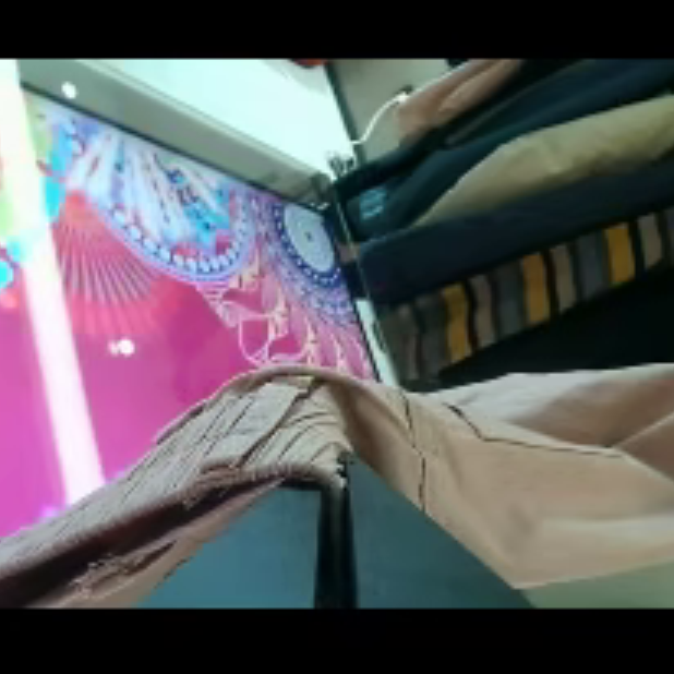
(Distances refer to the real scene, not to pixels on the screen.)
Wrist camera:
the point at (109, 230) to the point at (345, 194) dist	26 inches
the point at (345, 194) distance from viewpoint	54 inches
the point at (544, 250) observed depth	43 inches
the point at (341, 299) range from camera	45 inches
the point at (407, 273) distance from lens	45 inches
the point at (73, 453)/the point at (63, 188) farther from lens	the point at (63, 188)
distance between the point at (544, 250) and the point at (63, 188)	25 inches
depth of the point at (109, 230)	31 inches
